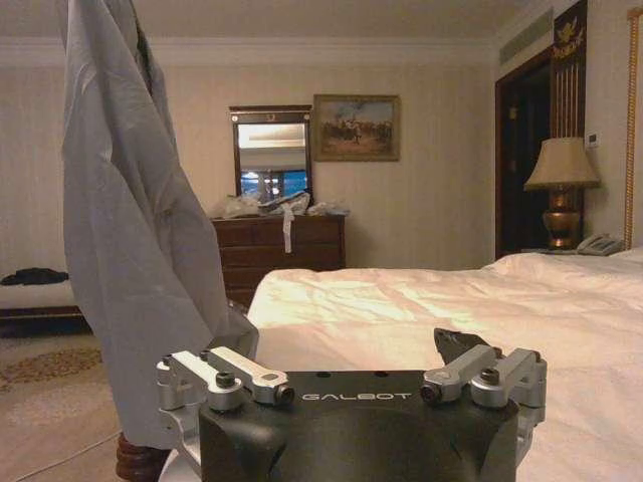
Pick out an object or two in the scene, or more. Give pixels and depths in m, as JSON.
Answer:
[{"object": "shirt", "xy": [132, 222], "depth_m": 0.417}]

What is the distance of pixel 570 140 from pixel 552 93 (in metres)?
0.697

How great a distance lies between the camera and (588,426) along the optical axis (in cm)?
51.0

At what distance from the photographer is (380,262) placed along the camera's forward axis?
3921 millimetres

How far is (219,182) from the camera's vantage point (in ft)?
12.254

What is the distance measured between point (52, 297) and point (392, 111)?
3297mm

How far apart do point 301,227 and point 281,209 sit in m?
0.229

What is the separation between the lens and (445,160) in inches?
153.34

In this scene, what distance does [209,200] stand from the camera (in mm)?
3734

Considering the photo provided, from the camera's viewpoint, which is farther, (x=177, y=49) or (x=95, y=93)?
(x=177, y=49)

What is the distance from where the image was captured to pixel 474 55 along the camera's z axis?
3837 millimetres

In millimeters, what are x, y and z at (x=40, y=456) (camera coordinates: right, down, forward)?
(-1104, 823, 1532)

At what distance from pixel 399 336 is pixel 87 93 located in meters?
0.678

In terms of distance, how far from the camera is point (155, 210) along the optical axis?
480 millimetres

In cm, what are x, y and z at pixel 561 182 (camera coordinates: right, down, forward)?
(149.4, -40.1, 246.9)

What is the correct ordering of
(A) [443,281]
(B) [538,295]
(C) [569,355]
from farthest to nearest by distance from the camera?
(A) [443,281] → (B) [538,295] → (C) [569,355]

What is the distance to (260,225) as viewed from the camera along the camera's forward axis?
10.782 ft

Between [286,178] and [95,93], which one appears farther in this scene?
[286,178]
